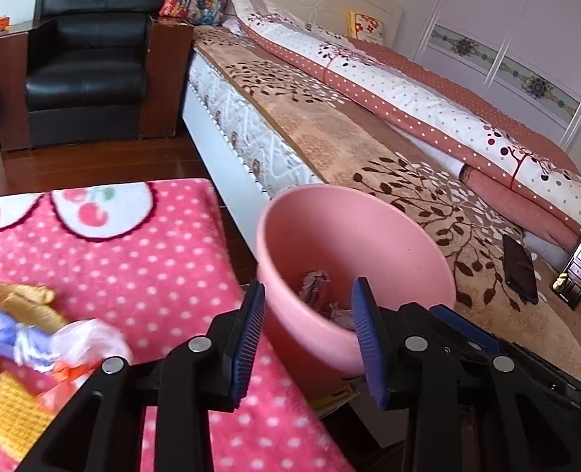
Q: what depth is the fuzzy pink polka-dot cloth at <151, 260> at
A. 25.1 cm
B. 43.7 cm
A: A
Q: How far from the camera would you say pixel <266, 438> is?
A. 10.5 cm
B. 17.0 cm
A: B
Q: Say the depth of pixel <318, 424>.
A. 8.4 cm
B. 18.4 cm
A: B
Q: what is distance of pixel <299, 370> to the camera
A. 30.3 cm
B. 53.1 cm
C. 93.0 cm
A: A
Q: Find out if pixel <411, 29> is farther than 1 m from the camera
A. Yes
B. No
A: A
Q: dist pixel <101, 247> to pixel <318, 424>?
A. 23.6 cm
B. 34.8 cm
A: A
